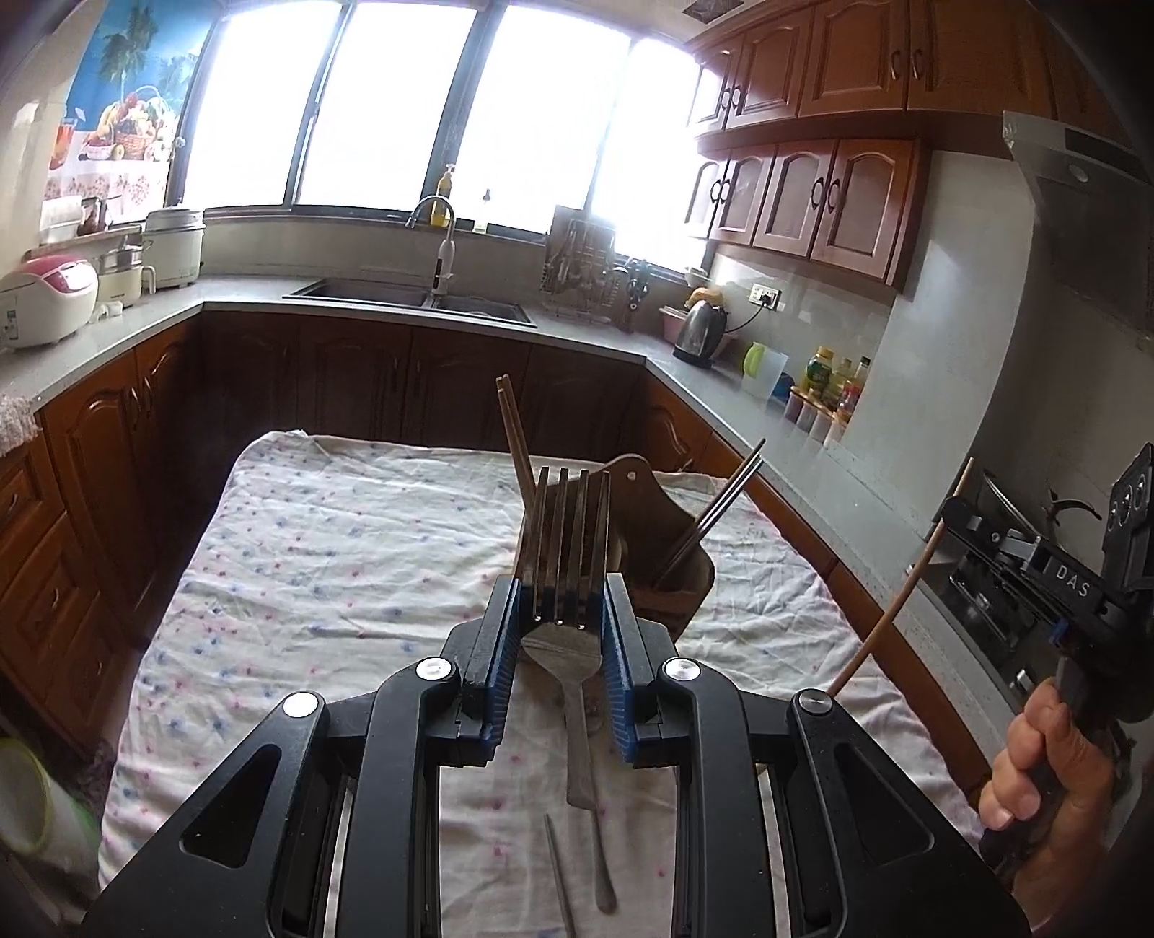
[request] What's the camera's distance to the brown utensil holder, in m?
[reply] About 0.354 metres.
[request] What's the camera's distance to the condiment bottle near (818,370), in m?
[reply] About 1.195 metres.
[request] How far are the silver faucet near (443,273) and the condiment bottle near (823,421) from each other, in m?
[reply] About 1.343 metres.
